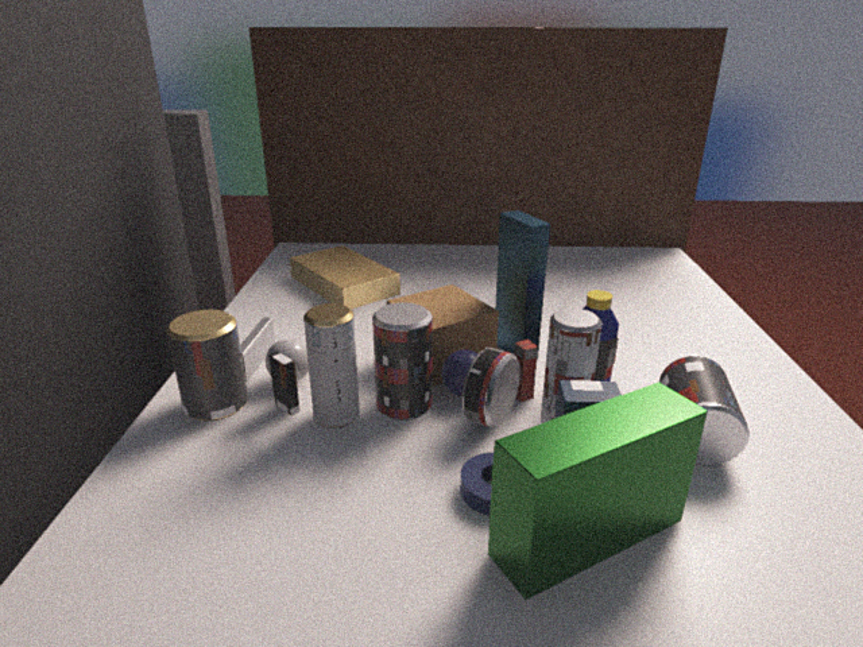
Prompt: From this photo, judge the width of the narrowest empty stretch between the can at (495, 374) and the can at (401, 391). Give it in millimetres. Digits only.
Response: 48

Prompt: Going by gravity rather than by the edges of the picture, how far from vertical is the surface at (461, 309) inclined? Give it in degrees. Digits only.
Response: 90

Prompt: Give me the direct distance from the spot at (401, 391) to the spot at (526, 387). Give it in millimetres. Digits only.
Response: 154

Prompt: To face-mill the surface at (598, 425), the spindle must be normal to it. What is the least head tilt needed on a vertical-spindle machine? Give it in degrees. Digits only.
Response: 0

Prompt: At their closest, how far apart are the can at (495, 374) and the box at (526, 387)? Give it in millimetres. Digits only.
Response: 7

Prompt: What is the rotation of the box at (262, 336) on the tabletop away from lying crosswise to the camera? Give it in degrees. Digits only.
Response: 84

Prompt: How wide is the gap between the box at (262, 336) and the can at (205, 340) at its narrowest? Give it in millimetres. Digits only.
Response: 15

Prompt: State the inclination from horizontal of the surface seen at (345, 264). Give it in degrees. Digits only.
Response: 0

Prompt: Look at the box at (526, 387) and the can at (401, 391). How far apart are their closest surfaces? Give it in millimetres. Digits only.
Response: 100

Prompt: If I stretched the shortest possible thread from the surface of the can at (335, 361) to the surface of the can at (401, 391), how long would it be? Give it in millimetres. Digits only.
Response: 20

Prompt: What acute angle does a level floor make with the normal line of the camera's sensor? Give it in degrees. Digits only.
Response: 26

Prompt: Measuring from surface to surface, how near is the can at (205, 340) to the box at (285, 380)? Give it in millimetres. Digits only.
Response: 33

